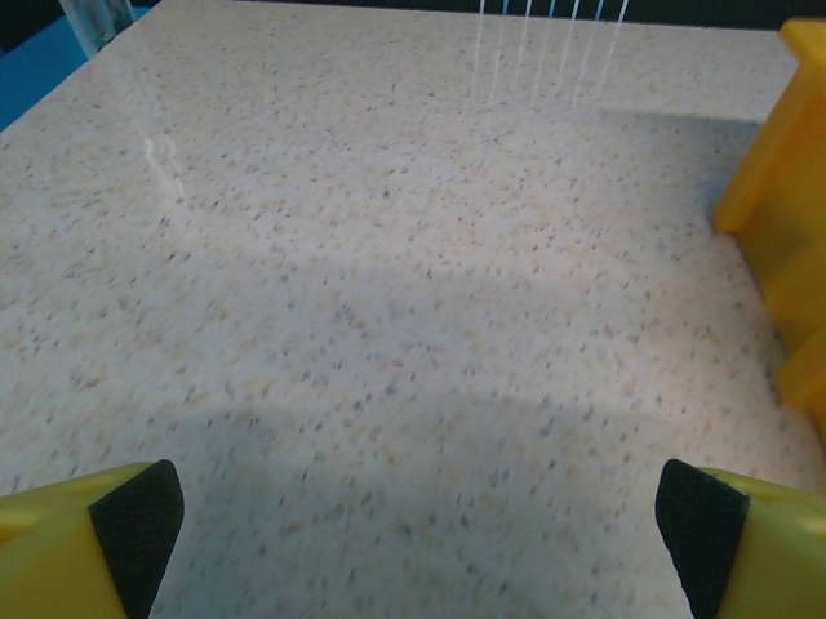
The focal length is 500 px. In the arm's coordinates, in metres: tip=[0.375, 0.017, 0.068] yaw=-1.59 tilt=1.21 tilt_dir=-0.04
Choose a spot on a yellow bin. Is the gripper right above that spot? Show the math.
Yellow bin: at (772, 205)
Going straight down, the gripper lands at: (412, 577)
Error right in the image: about 0.145 m
Error up in the image: about 0.131 m
Image right, in the arm's axes = (cos(yaw), sin(yaw)) = (cos(-1.59), sin(-1.59)) = (-0.019, -1.000)
Image up, in the arm's axes = (-sin(yaw), cos(yaw)) = (1.000, -0.019)
Move = error right * image right + error up * image up = 0.145 * (-0.019, -1.000) + 0.131 * (1.000, -0.019) = (0.128, -0.147) m
New position = tip + move = (0.375, 0.017) + (0.128, -0.147) = (0.503, -0.130) m
Distance to move = sqrt(0.128^2 + (-0.147)^2) = 0.195 m
Lined up (within 0.02 m)? 0.195 >= 0.02, so no
